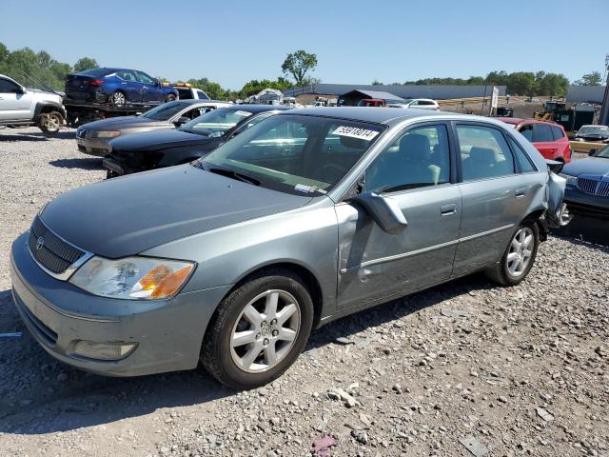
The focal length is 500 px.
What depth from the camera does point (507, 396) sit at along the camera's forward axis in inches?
124

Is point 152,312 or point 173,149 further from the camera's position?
point 173,149

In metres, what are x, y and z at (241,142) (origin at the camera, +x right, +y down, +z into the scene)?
(-0.53, -0.72, 4.18)

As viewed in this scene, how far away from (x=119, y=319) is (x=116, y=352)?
0.66ft

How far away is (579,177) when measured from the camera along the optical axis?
7.59 metres

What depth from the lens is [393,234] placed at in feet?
11.2

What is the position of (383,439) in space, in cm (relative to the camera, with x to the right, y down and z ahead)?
(42, 113, 268)

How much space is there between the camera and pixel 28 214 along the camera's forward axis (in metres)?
6.29

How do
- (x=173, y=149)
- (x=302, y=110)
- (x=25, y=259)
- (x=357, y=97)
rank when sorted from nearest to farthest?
1. (x=25, y=259)
2. (x=302, y=110)
3. (x=173, y=149)
4. (x=357, y=97)

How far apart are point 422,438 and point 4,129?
63.2 feet

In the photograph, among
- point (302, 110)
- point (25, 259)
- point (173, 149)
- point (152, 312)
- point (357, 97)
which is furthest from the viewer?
point (357, 97)

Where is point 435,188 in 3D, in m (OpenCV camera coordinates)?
(1.00, -0.31, 3.82)

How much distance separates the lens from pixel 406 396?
307 centimetres

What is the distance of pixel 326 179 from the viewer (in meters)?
3.39

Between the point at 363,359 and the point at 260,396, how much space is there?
2.76 ft

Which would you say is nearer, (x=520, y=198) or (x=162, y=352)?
(x=162, y=352)

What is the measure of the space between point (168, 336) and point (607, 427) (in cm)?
257

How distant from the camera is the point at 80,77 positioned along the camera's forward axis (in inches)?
624

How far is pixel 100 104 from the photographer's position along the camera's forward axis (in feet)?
51.1

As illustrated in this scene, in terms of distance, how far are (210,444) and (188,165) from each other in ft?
7.55

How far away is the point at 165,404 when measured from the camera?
2.83 meters

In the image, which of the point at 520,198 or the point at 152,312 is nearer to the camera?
the point at 152,312

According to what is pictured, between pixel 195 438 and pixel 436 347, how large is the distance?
1.92m
